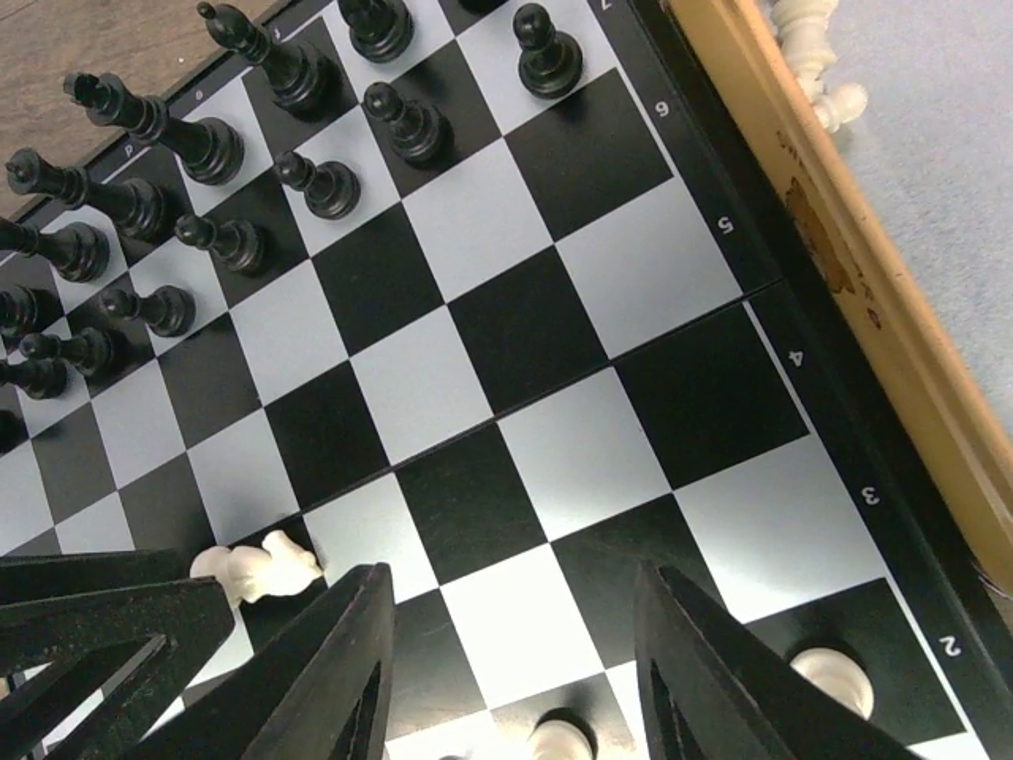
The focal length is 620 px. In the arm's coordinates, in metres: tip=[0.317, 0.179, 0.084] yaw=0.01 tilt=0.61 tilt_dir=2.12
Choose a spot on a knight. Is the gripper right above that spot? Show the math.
Knight: pixel (254, 570)
Spot straight below the gripper: (589, 544)
Gap right in the picture: about -0.089 m
Gap up in the picture: about -0.011 m
Picture right, in the arm's axes = (cos(yaw), sin(yaw)) = (cos(0.01), sin(0.01)) = (1.000, 0.010)
Picture up, in the arm's axes = (-sin(yaw), cos(yaw)) = (-0.010, 1.000)
Move = gap right * picture right + gap up * picture up = -0.089 * (1.000, 0.010) + (-0.011) * (-0.010, 1.000) = (-0.089, -0.012) m
New position = tip + move = (0.317, 0.179) + (-0.089, -0.012) = (0.228, 0.167) m
Length of the move = sqrt((-0.089)^2 + (-0.012)^2) = 0.090 m
Lined up (within 0.02 m)? 0.090 >= 0.02, so no
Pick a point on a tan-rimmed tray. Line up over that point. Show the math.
Tan-rimmed tray: pixel (823, 238)
Spot straight below the gripper: (589, 544)
Gap right in the picture: about 0.051 m
Gap up in the picture: about 0.064 m
Picture right, in the arm's axes = (cos(yaw), sin(yaw)) = (cos(0.01), sin(0.01)) = (1.000, 0.010)
Picture up, in the arm's axes = (-sin(yaw), cos(yaw)) = (-0.010, 1.000)
Move = gap right * picture right + gap up * picture up = 0.051 * (1.000, 0.010) + 0.064 * (-0.010, 1.000) = (0.050, 0.065) m
New position = tip + move = (0.317, 0.179) + (0.050, 0.065) = (0.367, 0.244) m
Length of the move = sqrt(0.050^2 + 0.065^2) = 0.082 m
Lined up before the move (within 0.02 m)? 0.082 >= 0.02, so no
